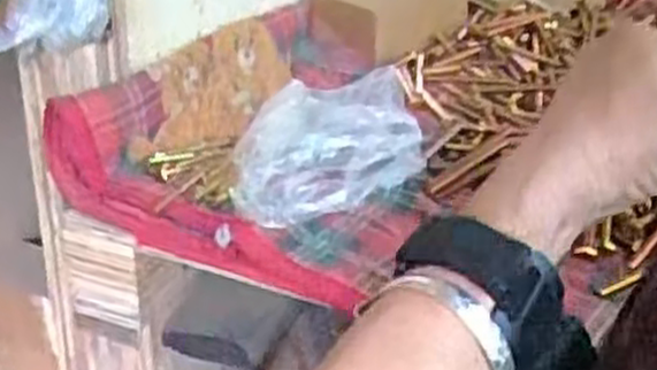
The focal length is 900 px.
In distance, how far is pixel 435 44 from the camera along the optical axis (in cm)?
122.9

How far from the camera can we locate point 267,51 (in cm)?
107.3

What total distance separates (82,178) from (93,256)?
77 millimetres

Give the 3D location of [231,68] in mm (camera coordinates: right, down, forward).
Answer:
(-108, -131, 998)

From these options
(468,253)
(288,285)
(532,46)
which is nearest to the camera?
(468,253)

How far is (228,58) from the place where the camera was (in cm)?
99.4

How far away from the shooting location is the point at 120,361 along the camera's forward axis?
1092 millimetres

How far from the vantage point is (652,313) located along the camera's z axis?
37.5 centimetres

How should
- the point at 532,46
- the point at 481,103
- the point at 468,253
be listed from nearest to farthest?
the point at 468,253 → the point at 481,103 → the point at 532,46

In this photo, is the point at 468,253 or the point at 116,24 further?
the point at 116,24

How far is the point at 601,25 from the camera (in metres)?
1.386

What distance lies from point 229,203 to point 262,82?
0.274 metres

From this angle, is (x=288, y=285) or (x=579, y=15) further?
(x=579, y=15)

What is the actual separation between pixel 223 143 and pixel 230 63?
111 mm

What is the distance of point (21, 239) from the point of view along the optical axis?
1149 millimetres

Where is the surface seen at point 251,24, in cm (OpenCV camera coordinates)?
(-9.1, -18.9, 104.8)

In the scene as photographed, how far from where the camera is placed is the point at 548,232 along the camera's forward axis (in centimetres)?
32.8

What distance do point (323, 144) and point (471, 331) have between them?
1.794 ft

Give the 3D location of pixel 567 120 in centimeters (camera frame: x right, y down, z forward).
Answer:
(9.7, -2.6, 36.5)

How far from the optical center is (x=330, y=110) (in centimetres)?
89.5

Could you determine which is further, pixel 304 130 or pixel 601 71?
pixel 304 130

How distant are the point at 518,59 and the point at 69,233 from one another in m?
0.640

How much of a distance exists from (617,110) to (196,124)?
2.026 feet
